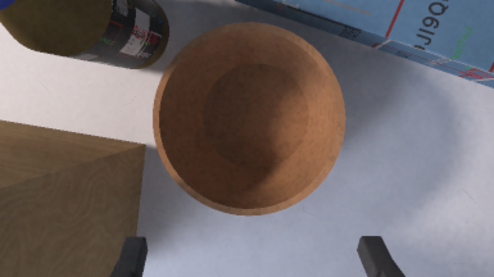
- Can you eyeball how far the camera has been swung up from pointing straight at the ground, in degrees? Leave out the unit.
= 9
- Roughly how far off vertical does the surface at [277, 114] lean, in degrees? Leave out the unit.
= 90
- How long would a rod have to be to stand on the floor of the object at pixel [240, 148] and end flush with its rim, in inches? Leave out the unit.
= 2
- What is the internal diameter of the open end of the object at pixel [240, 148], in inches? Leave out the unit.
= 4
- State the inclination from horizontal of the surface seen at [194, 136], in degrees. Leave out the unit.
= 70
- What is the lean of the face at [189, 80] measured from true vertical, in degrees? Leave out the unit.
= 12
